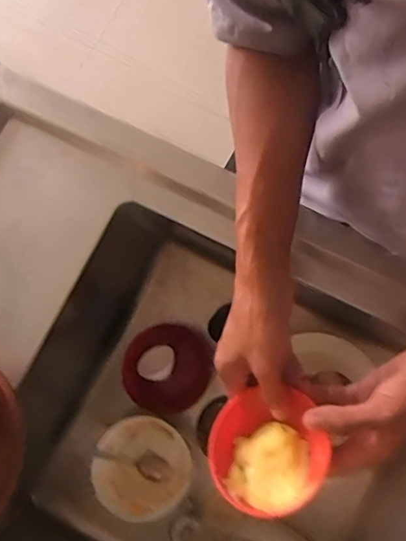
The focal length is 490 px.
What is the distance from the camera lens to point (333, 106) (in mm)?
378

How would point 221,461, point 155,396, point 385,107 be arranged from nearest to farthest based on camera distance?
point 385,107 → point 221,461 → point 155,396

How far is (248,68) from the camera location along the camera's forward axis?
0.417 m

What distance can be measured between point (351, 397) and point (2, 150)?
0.511 metres

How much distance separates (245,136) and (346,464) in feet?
1.016

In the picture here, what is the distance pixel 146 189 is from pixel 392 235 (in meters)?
0.366

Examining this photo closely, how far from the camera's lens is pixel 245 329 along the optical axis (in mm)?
441

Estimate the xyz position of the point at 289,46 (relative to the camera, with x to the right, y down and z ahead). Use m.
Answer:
(0.074, -0.192, 0.398)

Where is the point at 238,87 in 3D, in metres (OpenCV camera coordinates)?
(0.032, -0.163, 0.424)

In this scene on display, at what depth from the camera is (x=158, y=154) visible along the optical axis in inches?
27.96

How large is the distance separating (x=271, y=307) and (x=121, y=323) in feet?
1.680

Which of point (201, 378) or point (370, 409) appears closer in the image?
point (370, 409)

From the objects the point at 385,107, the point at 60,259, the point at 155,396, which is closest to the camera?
the point at 385,107

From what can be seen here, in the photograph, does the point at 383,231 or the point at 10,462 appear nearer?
the point at 383,231

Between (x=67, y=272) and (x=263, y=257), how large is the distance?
31.0 cm

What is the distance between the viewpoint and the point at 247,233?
1.411 feet

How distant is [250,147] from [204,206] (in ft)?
0.955

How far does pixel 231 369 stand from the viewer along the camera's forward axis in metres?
0.463

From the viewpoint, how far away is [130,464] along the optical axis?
83.0 cm

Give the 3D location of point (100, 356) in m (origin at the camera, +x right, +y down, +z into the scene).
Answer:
(-0.176, 0.147, 0.899)

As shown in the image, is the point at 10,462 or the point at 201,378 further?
the point at 201,378

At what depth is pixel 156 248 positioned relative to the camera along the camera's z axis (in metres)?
0.931

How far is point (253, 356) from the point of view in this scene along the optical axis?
43.9cm
